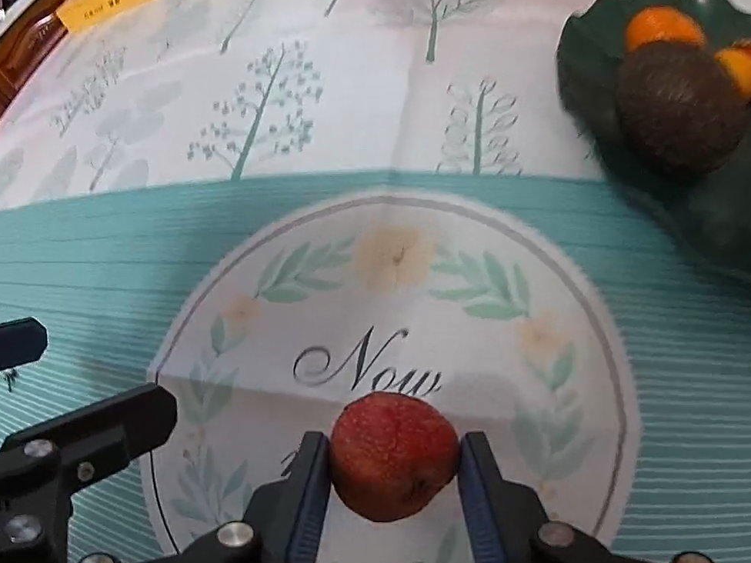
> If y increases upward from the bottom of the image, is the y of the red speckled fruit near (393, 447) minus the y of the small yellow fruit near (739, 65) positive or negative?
negative
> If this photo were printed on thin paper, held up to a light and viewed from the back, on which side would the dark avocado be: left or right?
left
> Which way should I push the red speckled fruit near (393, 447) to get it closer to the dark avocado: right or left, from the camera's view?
right
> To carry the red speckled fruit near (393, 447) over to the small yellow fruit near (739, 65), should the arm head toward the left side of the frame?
no
